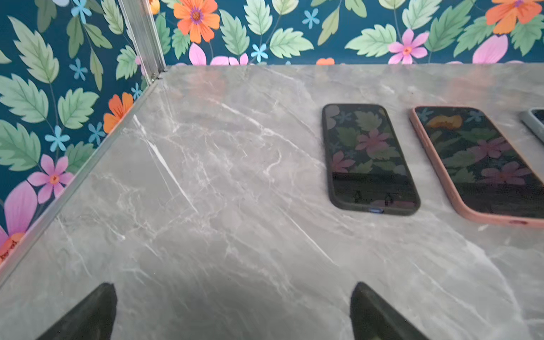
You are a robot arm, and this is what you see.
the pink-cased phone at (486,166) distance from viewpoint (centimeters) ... 26.8
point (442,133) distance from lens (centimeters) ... 30.0
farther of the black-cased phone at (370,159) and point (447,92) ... point (447,92)
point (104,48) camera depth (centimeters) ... 35.5
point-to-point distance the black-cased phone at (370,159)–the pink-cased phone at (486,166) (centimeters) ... 10.5
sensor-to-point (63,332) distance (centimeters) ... 5.4
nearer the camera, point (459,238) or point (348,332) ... point (348,332)
